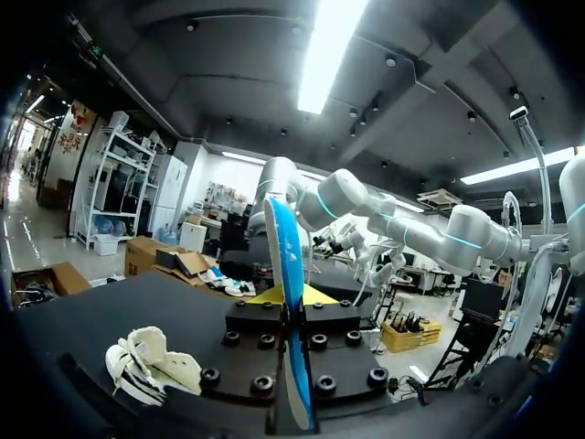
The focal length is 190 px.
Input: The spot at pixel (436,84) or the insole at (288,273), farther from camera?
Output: spot at pixel (436,84)
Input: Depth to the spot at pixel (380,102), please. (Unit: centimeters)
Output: 239.0
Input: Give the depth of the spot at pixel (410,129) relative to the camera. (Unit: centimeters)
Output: 294.8
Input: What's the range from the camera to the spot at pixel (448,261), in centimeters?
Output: 37.1
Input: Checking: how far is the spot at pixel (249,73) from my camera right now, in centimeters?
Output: 262.5
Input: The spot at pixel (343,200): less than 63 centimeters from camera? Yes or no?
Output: yes
